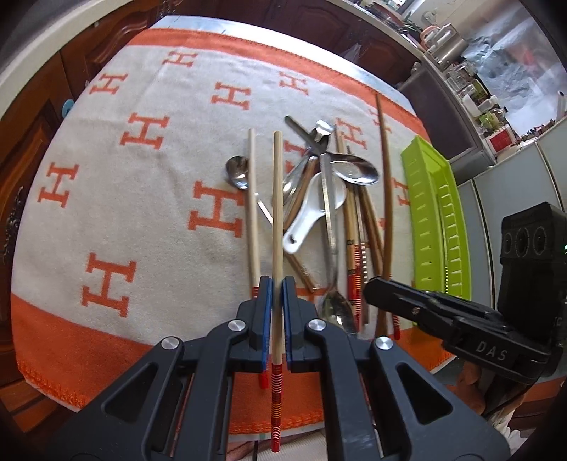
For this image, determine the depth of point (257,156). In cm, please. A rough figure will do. 21 cm
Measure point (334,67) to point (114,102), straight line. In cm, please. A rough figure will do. 40 cm
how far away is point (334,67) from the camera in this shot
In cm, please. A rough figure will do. 36 cm
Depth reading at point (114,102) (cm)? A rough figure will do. 17 cm
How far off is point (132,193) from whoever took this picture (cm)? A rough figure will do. 16 cm
